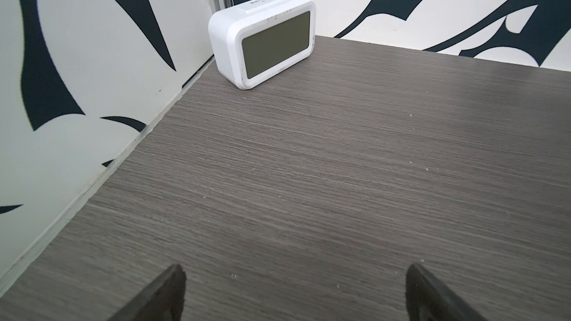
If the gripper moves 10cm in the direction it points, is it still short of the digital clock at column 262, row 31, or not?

yes

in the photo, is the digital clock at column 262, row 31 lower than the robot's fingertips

no

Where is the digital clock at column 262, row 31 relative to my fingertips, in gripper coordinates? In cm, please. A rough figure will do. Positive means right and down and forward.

-3, -8, 22

